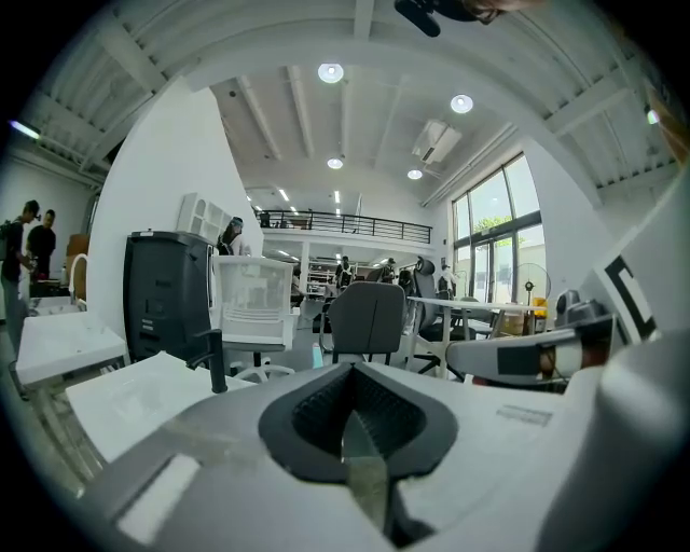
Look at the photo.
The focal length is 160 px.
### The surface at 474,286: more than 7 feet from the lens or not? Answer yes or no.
yes

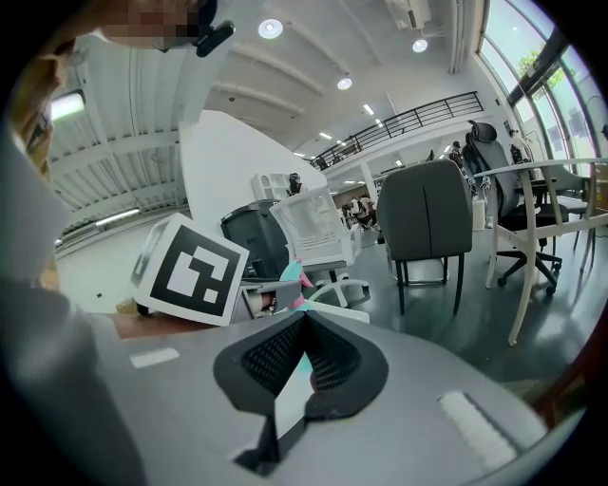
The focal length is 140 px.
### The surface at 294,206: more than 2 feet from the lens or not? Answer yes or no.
yes

